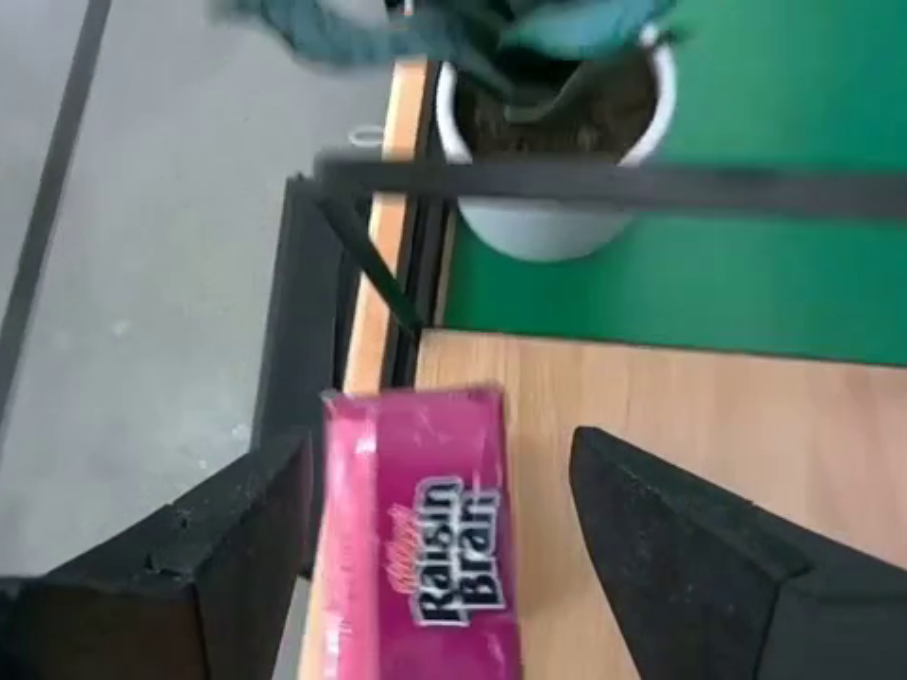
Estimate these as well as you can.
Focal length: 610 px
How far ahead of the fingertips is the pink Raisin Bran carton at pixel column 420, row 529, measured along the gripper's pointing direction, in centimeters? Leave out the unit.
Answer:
1.2
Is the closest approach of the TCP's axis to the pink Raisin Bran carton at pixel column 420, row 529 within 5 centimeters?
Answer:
Yes.
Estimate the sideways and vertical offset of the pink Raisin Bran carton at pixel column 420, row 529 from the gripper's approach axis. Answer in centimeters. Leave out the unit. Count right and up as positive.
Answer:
-0.3, -2.6
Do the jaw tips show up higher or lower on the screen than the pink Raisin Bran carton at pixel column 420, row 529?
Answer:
Higher.
